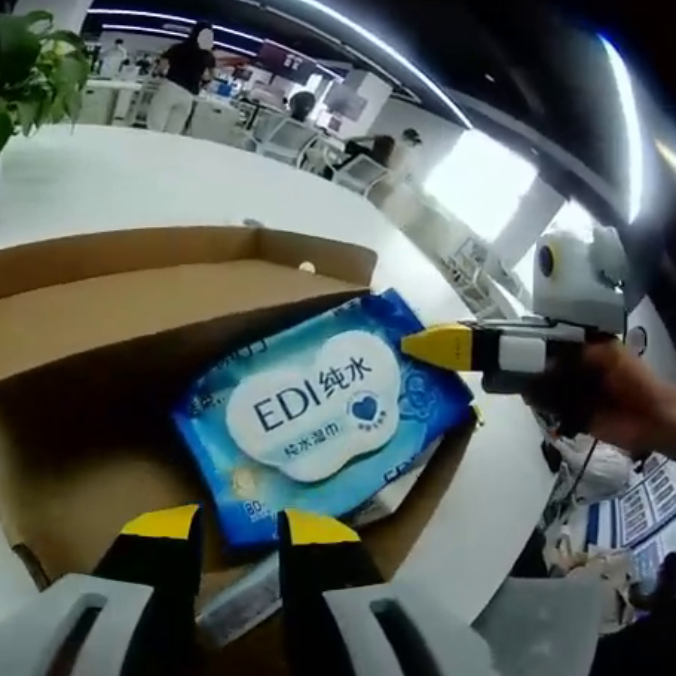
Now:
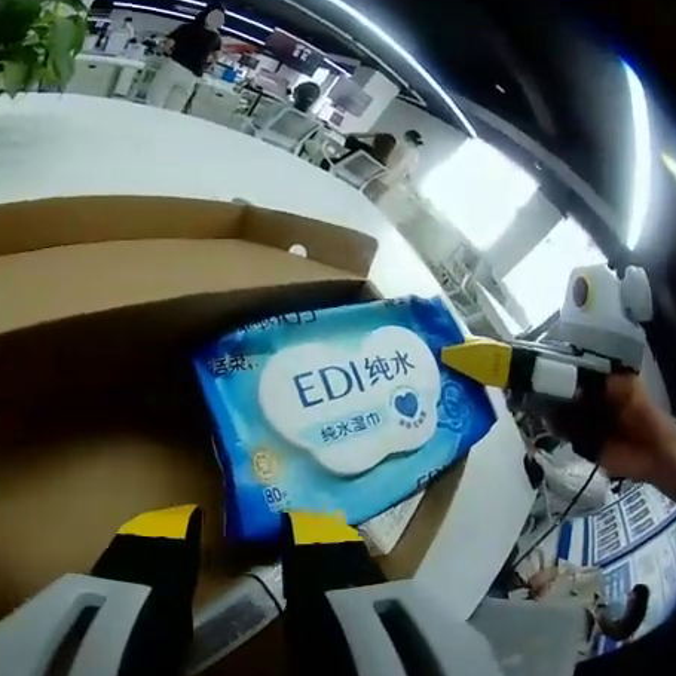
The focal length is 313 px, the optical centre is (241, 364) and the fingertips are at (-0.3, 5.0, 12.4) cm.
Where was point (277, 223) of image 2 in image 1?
[287, 242]
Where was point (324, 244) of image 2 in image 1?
[328, 259]
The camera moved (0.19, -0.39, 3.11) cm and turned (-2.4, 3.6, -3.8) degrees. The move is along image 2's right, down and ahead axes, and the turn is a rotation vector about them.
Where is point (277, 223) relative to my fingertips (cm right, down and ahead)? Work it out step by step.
Same point in image 1: (287, 242)
Lens distortion: small
Corrected for the turn = (287, 242) rotated by (2.4, -3.6, 3.8) degrees = (276, 230)
Shift in y = 230 − 223 = 7 px, too small to triangulate
Estimated depth ≈ 28.9 cm
Right of the camera ≈ 3.5 cm
Down from the camera ≈ -14.1 cm
From the fingertips = (right, down, depth) − fingertips = (3.5, -14.1, 28.9) − (-0.3, 5.0, 12.4) = (3.8, -19.1, 16.5) cm
Between the fingers? no
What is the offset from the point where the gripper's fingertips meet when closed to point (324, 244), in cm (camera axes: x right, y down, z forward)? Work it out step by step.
Same point in image 1: (328, 259)
Lens distortion: small
Corrected for the turn = (328, 259) rotated by (2.4, -3.6, 3.8) degrees = (315, 251)
Shift in x = 315 − 324 = -9 px, too small to triangulate
Estimated depth ≈ 26.3 cm
Right of the camera ≈ 7.6 cm
Down from the camera ≈ -11.0 cm
From the fingertips = (right, down, depth) − fingertips = (7.6, -11.0, 26.3) − (-0.3, 5.0, 12.4) = (7.9, -16.0, 13.9) cm
Between the fingers? no
